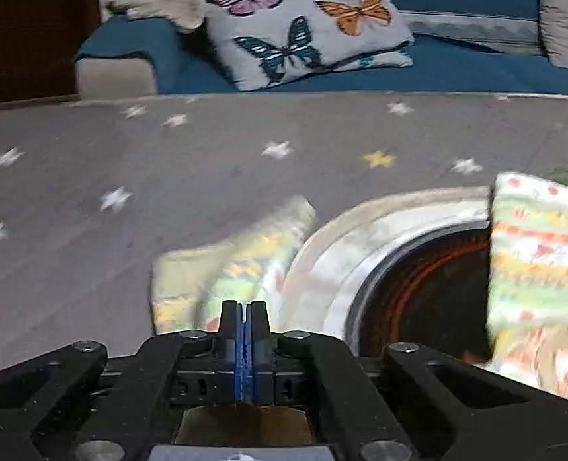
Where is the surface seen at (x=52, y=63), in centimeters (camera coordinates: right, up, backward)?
(-101.1, 72.9, -189.9)

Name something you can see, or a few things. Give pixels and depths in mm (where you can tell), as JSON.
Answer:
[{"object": "blue sofa", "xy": [458, 60], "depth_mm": 1522}, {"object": "butterfly cushion", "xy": [306, 7], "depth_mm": 1324}, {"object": "round recessed ring", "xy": [379, 245]}, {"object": "grey star-patterned table", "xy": [81, 192], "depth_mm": 353}]

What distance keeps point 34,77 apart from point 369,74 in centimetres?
149.7

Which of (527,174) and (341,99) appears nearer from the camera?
(527,174)

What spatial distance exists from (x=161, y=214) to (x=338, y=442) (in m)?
0.280

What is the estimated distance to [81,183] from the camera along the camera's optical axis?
361 mm

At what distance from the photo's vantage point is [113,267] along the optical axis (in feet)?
0.950

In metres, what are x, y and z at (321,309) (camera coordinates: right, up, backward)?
(0.021, -0.044, -0.269)

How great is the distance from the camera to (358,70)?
1398mm

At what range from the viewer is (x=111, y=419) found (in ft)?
0.230

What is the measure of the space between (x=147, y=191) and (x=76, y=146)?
0.368 feet

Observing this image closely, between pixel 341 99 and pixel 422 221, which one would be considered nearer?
pixel 422 221

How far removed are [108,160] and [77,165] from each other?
0.027 meters

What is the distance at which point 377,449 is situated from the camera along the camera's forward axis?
0.219ft

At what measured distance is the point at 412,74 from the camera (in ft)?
4.599

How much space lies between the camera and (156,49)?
1.086 metres

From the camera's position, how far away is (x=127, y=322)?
255mm

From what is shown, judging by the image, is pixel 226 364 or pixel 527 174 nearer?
pixel 226 364
